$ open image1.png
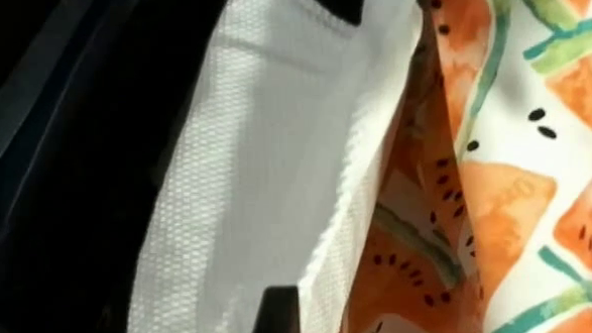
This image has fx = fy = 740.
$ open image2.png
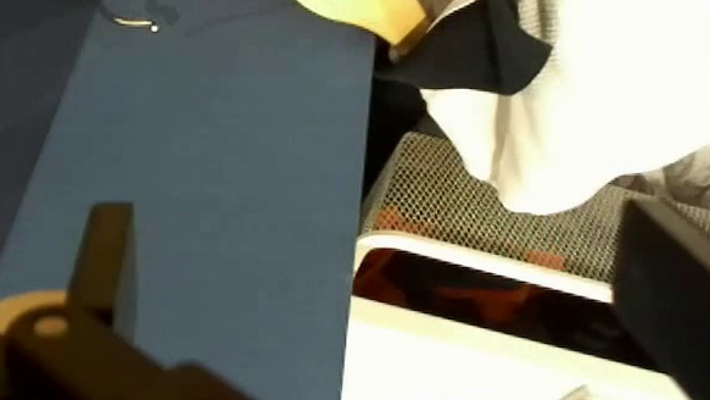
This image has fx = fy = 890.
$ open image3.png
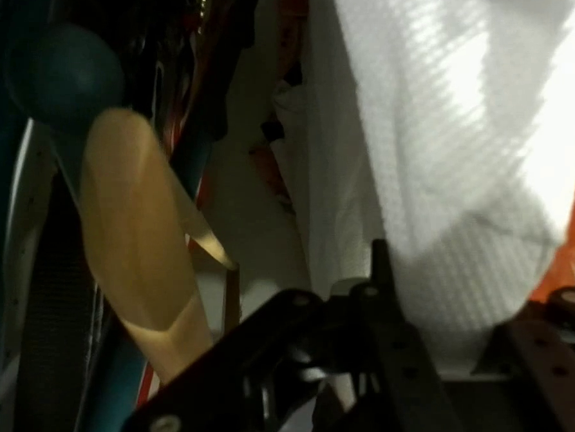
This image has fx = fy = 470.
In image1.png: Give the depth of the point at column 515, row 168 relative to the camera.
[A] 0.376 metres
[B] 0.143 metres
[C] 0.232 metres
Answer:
C
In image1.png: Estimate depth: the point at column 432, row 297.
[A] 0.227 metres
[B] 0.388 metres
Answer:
B
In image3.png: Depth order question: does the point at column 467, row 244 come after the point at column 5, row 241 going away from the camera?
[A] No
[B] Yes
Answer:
A
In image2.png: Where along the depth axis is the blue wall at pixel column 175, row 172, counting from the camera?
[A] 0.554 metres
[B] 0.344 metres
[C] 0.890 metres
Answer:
B
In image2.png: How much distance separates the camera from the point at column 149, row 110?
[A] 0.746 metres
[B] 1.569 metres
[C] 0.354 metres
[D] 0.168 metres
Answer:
C
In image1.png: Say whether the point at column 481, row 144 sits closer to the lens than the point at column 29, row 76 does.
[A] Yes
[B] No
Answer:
A
